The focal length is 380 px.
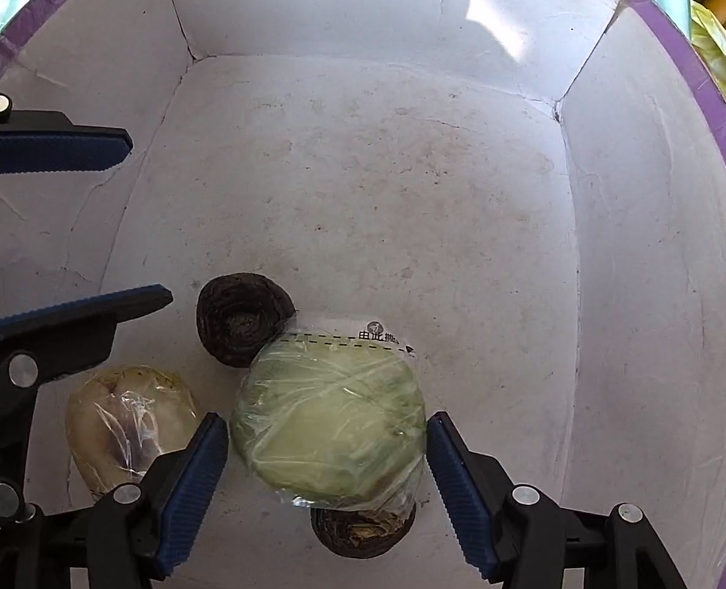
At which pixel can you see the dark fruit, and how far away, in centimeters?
(241, 321), 13.4 centimeters

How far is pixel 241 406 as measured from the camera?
0.353 ft

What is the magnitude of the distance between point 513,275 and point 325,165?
105 mm

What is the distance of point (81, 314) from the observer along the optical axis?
0.227 ft

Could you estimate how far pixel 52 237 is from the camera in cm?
11.7

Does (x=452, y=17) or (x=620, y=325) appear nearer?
(x=620, y=325)

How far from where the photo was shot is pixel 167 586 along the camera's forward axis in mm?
119

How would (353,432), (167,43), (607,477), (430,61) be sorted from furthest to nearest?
(430,61) > (167,43) > (607,477) > (353,432)

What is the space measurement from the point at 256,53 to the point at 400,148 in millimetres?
114

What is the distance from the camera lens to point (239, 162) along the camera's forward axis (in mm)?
176

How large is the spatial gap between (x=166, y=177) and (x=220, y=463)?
0.481ft

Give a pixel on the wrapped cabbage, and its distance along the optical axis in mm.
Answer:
[330, 416], 103 mm

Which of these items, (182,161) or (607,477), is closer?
(607,477)

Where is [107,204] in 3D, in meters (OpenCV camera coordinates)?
(-0.123, -0.048, 0.151)

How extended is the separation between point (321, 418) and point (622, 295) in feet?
0.455

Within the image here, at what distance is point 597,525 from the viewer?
0.211ft

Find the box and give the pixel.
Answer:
(662, 300)

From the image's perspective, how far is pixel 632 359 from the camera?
12.7cm

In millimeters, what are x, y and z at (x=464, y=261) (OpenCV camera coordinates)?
(47, -16, 171)

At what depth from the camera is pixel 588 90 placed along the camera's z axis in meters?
0.163
